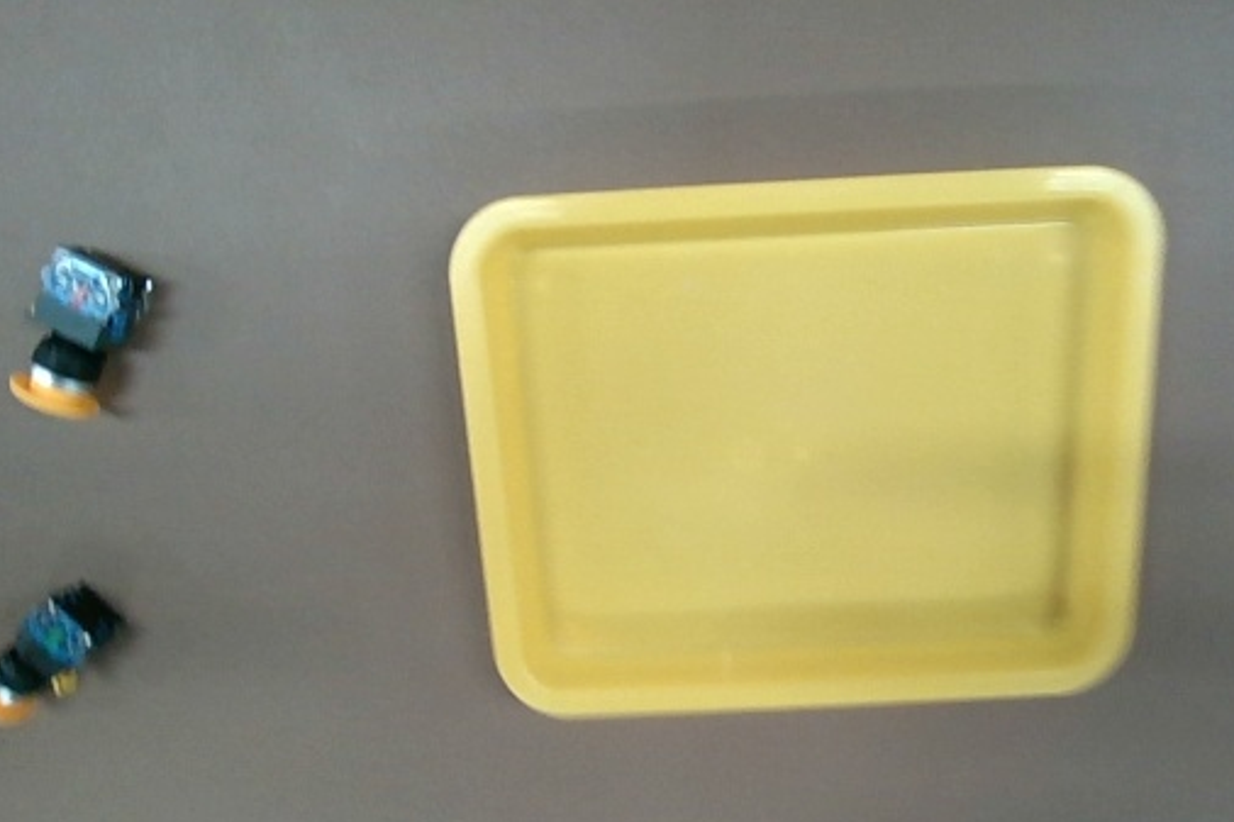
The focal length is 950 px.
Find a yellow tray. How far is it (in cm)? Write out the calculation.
Location: (810, 437)
Opposite edges: (473, 460), (1147, 426)
Span in pixels = sqrt((1147 - 473)**2 + (460 - 426)**2) = 675 px
Actual span ~ 33.7 cm
Distance from the camera = focal length * actual span / span in pixels = 950 * 33.7 / 675 = 47.4 cm
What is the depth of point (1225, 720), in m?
0.53
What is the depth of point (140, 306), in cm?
47.4
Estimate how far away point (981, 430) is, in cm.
48.9
